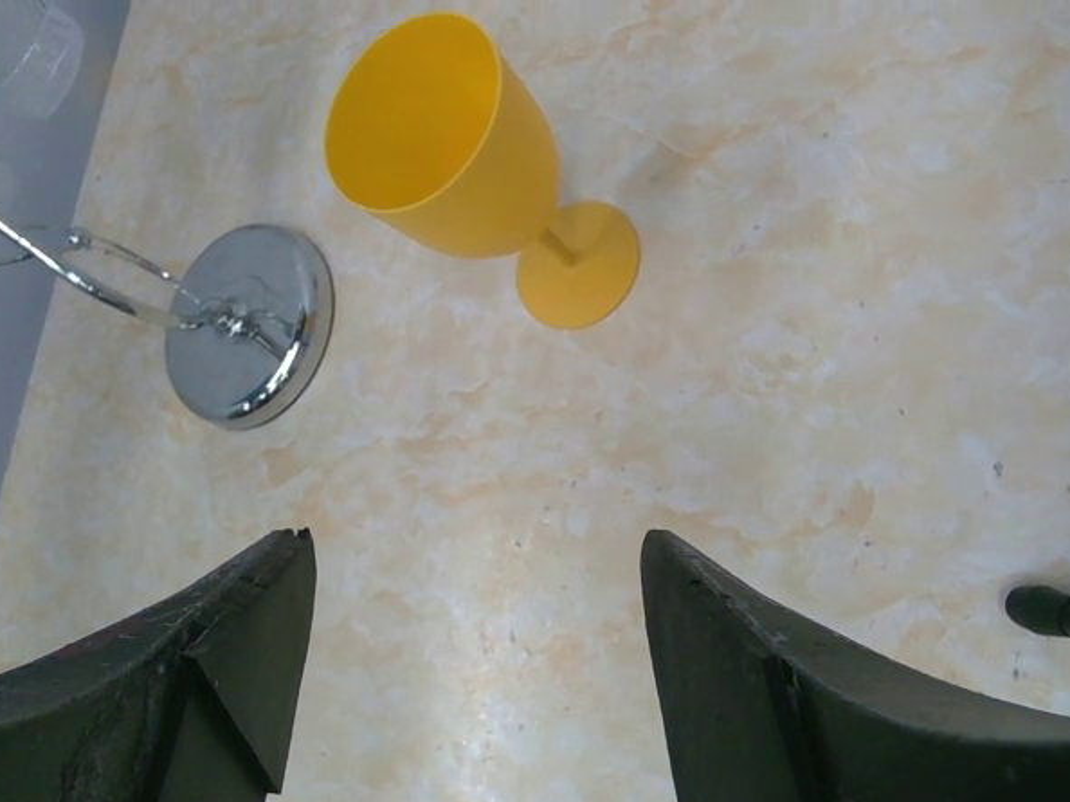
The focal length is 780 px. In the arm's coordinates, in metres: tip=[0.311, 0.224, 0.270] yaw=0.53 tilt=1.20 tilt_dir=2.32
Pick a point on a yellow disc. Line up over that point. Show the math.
Yellow disc: at (573, 287)
Spot straight below the gripper: (746, 610)
Error right in the image ≈ -0.076 m
Error up in the image ≈ 0.178 m
Image right, in the arm's axes = (cos(yaw), sin(yaw)) = (cos(0.53), sin(0.53)) = (0.863, 0.506)
Image up, in the arm's axes = (-sin(yaw), cos(yaw)) = (-0.506, 0.863)
Move = error right × image right + error up × image up = -0.076 × (0.863, 0.506) + 0.178 × (-0.506, 0.863) = (-0.156, 0.115) m
Goal = tip + move = (0.311, 0.224) + (-0.156, 0.115) = (0.155, 0.339) m
Length of the move = √((-0.156)² + 0.115²) = 0.194 m
Lined up already (within 0.02 m)? 0.194 ≥ 0.02, so no
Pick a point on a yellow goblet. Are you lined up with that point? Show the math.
Yellow goblet: at (442, 143)
Spot straight below the gripper: (746, 610)
Error right in the image ≈ -0.088 m
Error up in the image ≈ 0.201 m
Image right, in the arm's axes = (cos(yaw), sin(yaw)) = (cos(0.53), sin(0.53)) = (0.863, 0.506)
Image up, in the arm's axes = (-sin(yaw), cos(yaw)) = (-0.506, 0.863)
Move = error right × image right + error up × image up = -0.088 × (0.863, 0.506) + 0.201 × (-0.506, 0.863) = (-0.178, 0.129) m
Goal = tip + move = (0.311, 0.224) + (-0.178, 0.129) = (0.133, 0.353) m
Length of the move = √((-0.178)² + 0.129²) = 0.220 m
Lined up (within 0.02 m)? 0.220 ≥ 0.02, so no
